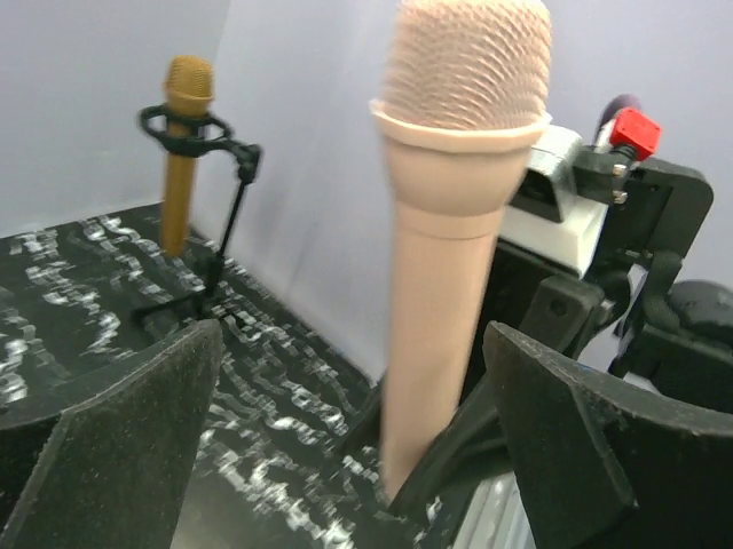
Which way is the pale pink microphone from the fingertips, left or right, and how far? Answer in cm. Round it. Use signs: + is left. -3
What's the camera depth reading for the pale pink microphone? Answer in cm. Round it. 12
